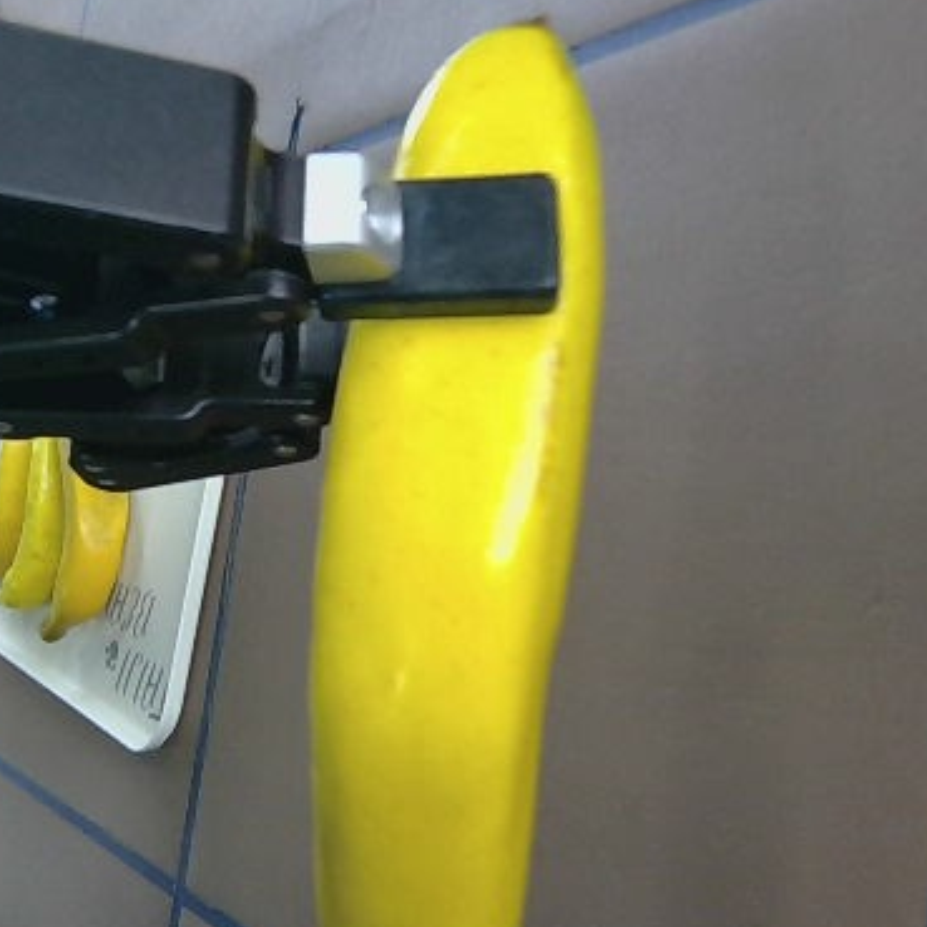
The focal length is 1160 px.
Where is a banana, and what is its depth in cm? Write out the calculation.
Location: (460, 430)
Endpoints: (325, 504), (574, 536)
Apparent span = sqrt((574 - 325)^2 + (536 - 504)^2) = 251 px
Physical span ≈ 4.3 cm
Depth = focal length * physical span / apparent span = 1160 * 4.3 / 251 = 19.9 cm
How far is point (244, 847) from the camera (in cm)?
56.7
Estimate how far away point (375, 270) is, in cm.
19.1
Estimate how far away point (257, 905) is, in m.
0.550
